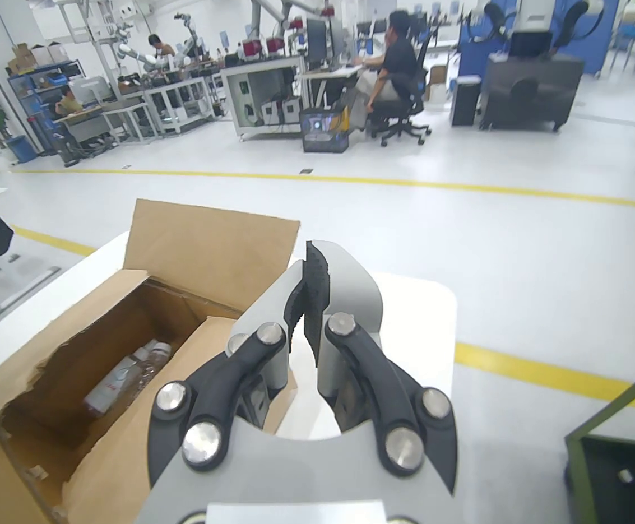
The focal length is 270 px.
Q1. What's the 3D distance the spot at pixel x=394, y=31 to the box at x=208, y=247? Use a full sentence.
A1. The estimated distance from the box at x=208, y=247 to the spot at pixel x=394, y=31 is 316.2 cm.

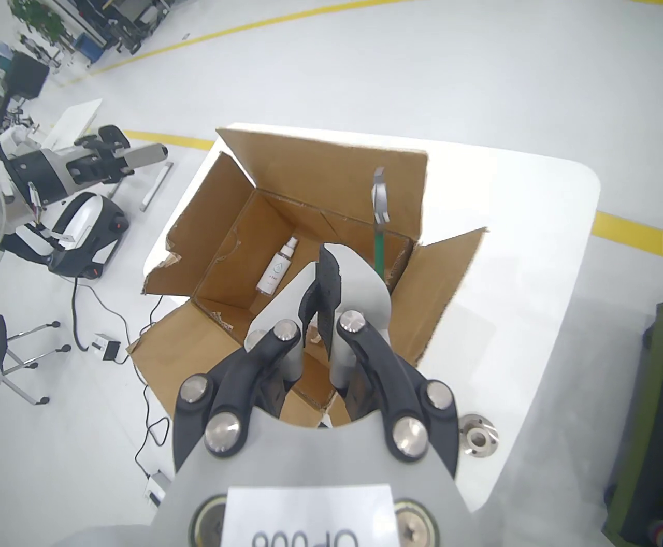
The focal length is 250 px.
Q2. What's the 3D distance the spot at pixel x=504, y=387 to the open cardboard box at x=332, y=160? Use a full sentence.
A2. The estimated distance from the open cardboard box at x=332, y=160 to the spot at pixel x=504, y=387 is 39.6 cm.

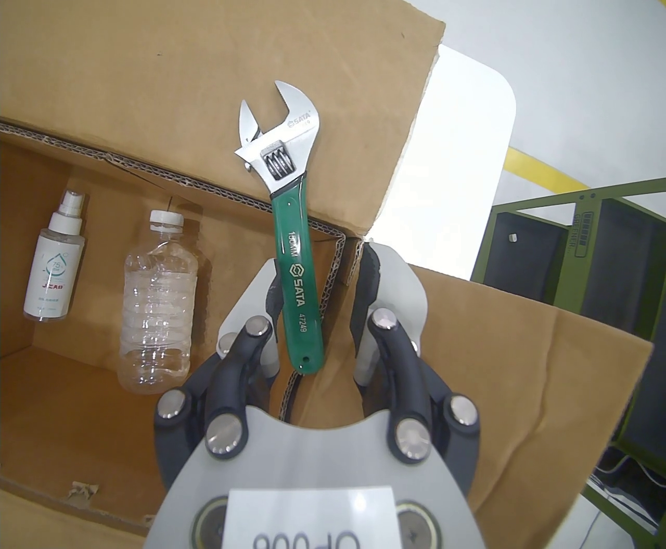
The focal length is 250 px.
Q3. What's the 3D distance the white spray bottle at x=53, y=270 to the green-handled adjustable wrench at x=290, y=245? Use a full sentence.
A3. The estimated distance from the green-handled adjustable wrench at x=290, y=245 to the white spray bottle at x=53, y=270 is 27.8 cm.

